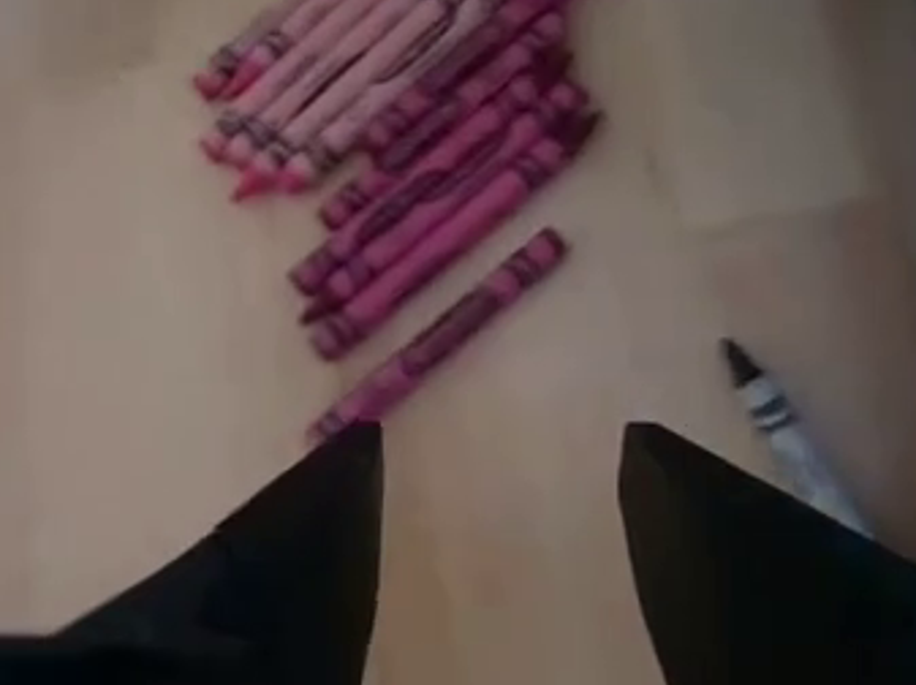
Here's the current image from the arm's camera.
(1) Current distance from fingertips to the single grey crayon near column 784, row 422? A rough figure will do.
Solution: 4 inches
